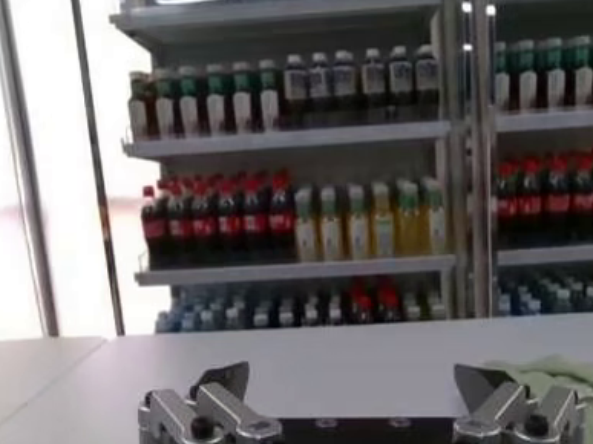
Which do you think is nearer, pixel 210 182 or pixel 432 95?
pixel 432 95

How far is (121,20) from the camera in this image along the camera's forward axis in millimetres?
1417

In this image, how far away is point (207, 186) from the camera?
1.471 meters

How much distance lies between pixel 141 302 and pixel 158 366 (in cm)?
147.5

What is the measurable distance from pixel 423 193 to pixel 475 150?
0.687 ft

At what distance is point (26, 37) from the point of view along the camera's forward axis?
2.031 meters

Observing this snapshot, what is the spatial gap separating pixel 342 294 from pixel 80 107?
128.9cm

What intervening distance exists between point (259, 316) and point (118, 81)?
42.41 inches

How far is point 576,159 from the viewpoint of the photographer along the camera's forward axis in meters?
1.406

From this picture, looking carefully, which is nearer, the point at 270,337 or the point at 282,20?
the point at 270,337

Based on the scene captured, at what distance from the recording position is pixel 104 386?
0.554 meters

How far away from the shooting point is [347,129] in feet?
4.373

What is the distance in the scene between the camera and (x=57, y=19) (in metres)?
2.008

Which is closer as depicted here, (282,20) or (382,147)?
(282,20)

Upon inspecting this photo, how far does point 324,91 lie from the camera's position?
137.1 centimetres

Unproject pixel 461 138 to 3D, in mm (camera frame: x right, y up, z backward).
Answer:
(430, 215, -1301)

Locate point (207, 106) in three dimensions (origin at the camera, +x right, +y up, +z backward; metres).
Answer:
(-0.240, 0.312, -1.408)

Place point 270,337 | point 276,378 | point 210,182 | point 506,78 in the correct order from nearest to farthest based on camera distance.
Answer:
1. point 276,378
2. point 270,337
3. point 506,78
4. point 210,182

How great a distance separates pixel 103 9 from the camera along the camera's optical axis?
1.912 meters

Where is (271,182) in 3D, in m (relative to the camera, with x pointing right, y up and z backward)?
(-0.067, 0.108, -1.440)

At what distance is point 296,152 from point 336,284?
450 millimetres

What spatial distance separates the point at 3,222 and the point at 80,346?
1.743 meters

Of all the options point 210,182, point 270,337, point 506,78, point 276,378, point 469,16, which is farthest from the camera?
point 210,182
